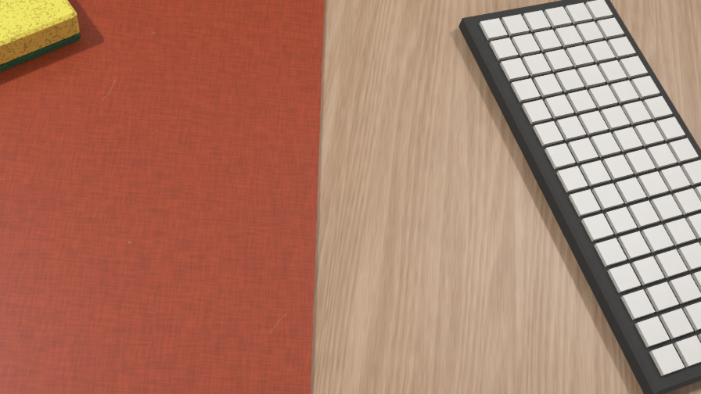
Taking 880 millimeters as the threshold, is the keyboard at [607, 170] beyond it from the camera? no
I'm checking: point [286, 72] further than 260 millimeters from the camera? yes
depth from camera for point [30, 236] Looking through the camera, point [30, 236] is about 494 millimeters away.
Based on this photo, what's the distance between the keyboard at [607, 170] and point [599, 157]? Between the keyboard at [607, 170] and point [599, 157], the distance is 11 millimeters.
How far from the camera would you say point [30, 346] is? The z-distance from the camera to point [30, 346] is 463 millimeters.
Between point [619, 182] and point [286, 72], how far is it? The vector from point [286, 72] to point [619, 182] has a length of 244 millimeters.
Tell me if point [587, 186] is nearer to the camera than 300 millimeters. no
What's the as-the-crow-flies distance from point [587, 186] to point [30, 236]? As the crow flies, point [587, 186] to point [30, 236] is 363 millimeters.
